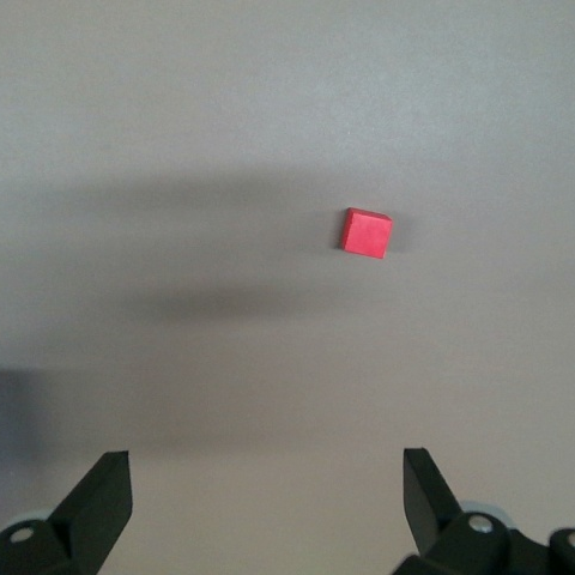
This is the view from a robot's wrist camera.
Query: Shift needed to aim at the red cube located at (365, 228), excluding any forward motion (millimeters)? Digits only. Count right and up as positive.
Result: (71, 84)
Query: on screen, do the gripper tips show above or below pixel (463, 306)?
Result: below
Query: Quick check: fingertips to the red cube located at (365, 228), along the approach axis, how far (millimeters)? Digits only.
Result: 248
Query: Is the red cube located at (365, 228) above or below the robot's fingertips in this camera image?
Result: above
